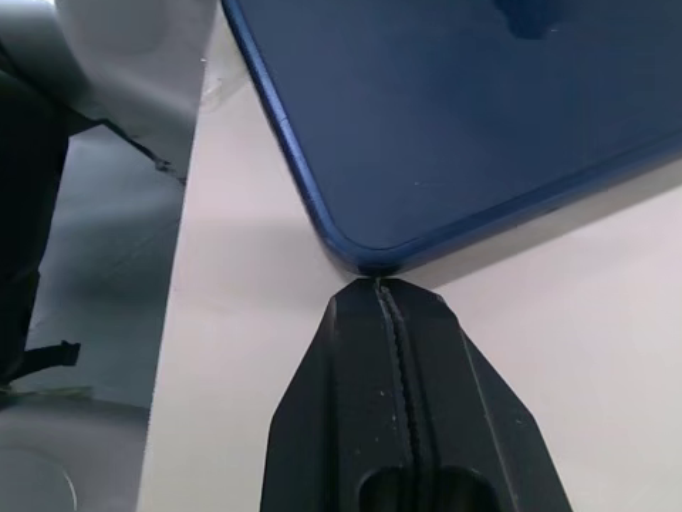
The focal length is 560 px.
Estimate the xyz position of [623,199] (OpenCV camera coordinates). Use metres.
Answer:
(0.053, -0.011, 0.106)

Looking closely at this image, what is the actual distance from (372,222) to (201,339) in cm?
3.8

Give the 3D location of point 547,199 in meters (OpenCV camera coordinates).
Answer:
(0.035, -0.009, 0.095)

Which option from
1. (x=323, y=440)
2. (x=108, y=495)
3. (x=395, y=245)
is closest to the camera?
(x=323, y=440)

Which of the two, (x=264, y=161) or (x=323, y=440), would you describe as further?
(x=264, y=161)

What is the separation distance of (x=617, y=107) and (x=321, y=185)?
0.054 meters

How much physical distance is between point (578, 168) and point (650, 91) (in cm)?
2.1

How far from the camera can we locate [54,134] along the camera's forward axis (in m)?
0.258

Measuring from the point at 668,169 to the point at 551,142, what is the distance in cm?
2.3

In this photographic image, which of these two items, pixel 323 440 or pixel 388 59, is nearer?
pixel 323 440

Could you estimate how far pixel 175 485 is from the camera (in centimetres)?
9.2

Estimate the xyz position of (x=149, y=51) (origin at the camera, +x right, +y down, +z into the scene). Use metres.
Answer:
(-0.100, -0.107, 0.291)

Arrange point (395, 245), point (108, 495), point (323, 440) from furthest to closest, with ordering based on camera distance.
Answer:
point (108, 495) → point (395, 245) → point (323, 440)

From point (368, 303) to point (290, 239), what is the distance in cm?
2.6

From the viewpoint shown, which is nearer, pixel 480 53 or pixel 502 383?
pixel 502 383

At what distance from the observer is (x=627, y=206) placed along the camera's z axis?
108mm

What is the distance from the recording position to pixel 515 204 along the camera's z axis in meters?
0.095

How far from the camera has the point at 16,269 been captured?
0.244 metres

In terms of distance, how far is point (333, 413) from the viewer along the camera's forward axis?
0.210 ft

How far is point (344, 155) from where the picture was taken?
0.102 meters

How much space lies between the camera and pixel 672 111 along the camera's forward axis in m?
0.099

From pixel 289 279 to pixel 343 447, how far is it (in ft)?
0.157

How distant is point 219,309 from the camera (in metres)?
0.103
